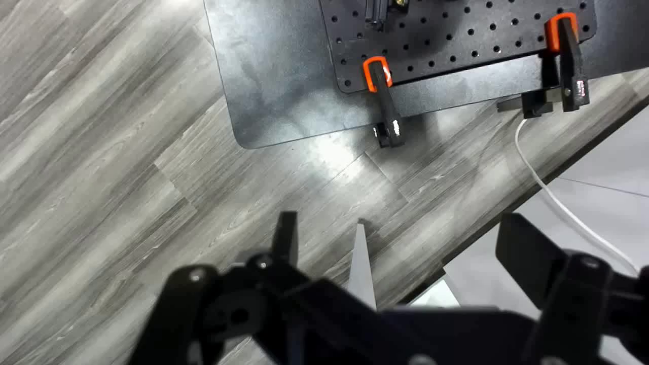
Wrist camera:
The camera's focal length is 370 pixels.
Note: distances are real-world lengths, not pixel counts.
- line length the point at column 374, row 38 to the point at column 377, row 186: 88 cm.
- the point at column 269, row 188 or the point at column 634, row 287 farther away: The point at column 269, row 188.
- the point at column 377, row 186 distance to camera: 128 cm.
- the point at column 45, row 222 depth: 131 cm.
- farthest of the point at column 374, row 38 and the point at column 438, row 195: The point at column 438, row 195.
